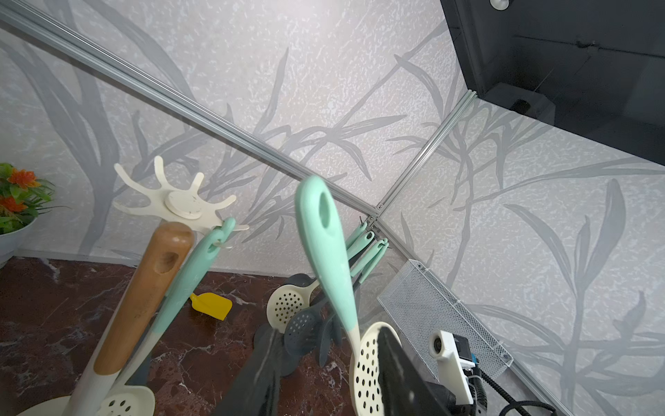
fingertips to the teal handle at pixel (192, 272) = 136 mm
